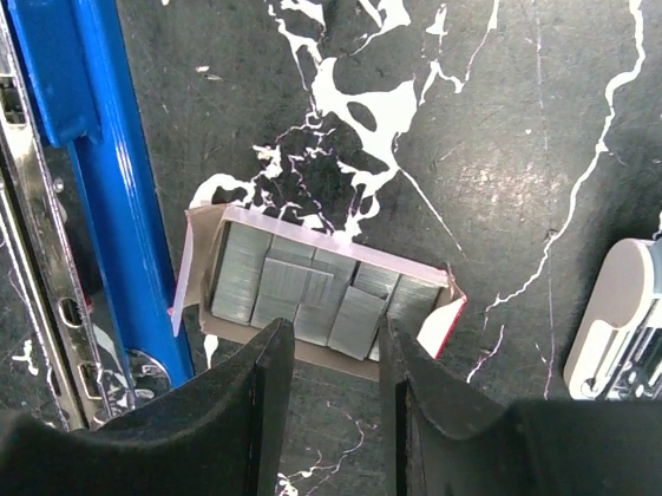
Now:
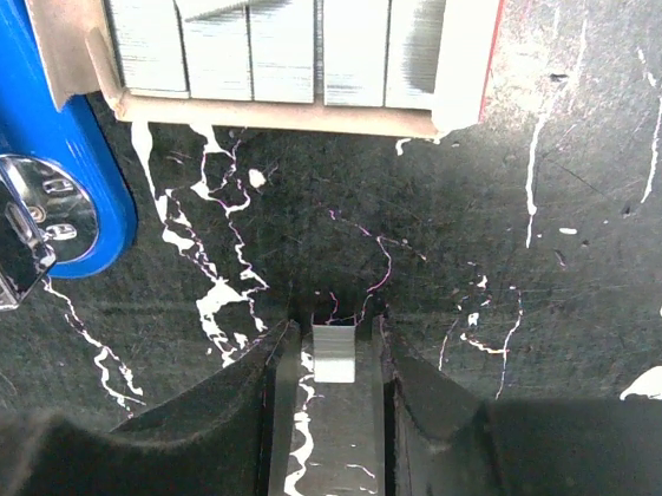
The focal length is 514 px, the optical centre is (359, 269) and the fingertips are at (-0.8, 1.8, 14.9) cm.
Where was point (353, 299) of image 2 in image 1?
[333, 455]
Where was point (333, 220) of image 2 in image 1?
[328, 407]
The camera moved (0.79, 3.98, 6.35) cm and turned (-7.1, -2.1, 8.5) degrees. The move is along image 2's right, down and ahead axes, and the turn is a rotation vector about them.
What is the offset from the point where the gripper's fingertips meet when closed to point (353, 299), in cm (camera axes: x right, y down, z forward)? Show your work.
Same point in image 1: (333, 455)
Lens distortion: small
With the camera's turn undone = (333, 455) rotated by (7.1, 2.1, -8.5) degrees = (375, 386)
Parallax in y = 386 - 299 = 87 px
Pixels from centre = 386 - 269 = 117 px
Depth = (focal length * move down - pixels from centre * move ahead) / parallax = (514 * 3.98 - 117 * 6.35) / 87 = (2045.72 - 742.95) / 87 = 1302.77 / 87 = 15.0 cm
Right of the camera = (x - centre x) * depth / focal length = (353 - 359) * 15.0 / 514 = -0.2 cm
Down from the camera = (y - centre y) * depth / focal length = (299 - 269) * 15.0 / 514 = 0.9 cm
Offset = (right, down, depth) - fingertips = (-0.2, 0.9, 15.0) - (-0.8, 1.8, 14.9) = (0.6, -0.9, 0.1) cm
Would the fingertips close on that exact spot? maybe
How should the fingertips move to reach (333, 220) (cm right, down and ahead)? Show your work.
Same point in image 1: (328, 407)
Lens distortion: small
With the camera's turn undone = (328, 407) rotated by (7.1, 2.1, -8.5) degrees = (363, 342)
Parallax in y = 342 - 220 = 122 px
Pixels from centre = 342 - 269 = 73 px
Depth = (focal length * move down - pixels from centre * move ahead) / parallax = (514 * 3.98 - 73 * 6.35) / 122 = (2045.72 - 463.55) / 122 = 1582.17 / 122 = 13.0 cm
Right of the camera = (x - centre x) * depth / focal length = (333 - 359) * 13.0 / 514 = -0.7 cm
Down from the camera = (y - centre y) * depth / focal length = (220 - 269) * 13.0 / 514 = -1.2 cm
Offset = (right, down, depth) - fingertips = (-0.7, -1.2, 13.0) - (-0.8, 1.8, 14.9) = (0.1, -3.0, -1.9) cm
Would the fingertips close on that exact spot? no
